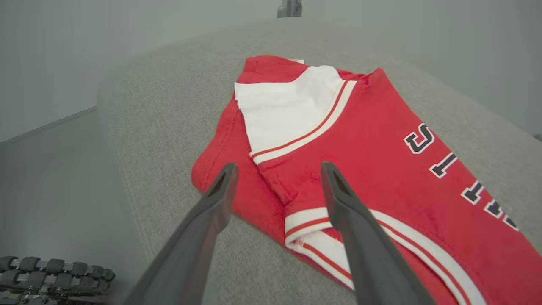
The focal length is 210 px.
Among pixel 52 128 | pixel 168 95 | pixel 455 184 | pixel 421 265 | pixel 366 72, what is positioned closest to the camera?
pixel 421 265

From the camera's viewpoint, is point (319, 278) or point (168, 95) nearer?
point (319, 278)

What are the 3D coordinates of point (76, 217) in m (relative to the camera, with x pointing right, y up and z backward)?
(-0.491, -0.168, -0.510)

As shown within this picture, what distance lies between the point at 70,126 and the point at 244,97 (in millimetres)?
773

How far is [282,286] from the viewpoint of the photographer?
156mm

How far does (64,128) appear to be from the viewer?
675 millimetres

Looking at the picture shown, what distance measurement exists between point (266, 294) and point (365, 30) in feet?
2.850

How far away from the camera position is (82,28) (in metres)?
0.534

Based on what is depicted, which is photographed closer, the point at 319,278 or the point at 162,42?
the point at 319,278

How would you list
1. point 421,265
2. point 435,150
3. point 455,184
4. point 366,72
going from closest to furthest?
1. point 421,265
2. point 455,184
3. point 435,150
4. point 366,72

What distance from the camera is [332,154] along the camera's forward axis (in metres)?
0.206

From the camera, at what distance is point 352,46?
0.388 meters

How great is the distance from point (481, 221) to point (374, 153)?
100 millimetres

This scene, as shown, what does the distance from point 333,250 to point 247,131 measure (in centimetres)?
13.6

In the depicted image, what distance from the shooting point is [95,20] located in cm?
53.8

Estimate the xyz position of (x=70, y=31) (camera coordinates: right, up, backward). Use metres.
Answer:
(-0.527, 0.319, -0.521)

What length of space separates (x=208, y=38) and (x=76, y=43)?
443 millimetres

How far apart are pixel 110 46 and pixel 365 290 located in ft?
2.667

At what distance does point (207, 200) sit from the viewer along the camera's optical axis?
3.24 inches

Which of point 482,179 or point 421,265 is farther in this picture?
point 482,179

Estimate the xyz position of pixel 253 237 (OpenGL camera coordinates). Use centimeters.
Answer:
(-1.4, -7.3, -17.7)

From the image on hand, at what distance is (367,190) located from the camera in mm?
186

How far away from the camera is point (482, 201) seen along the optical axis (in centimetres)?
17.7
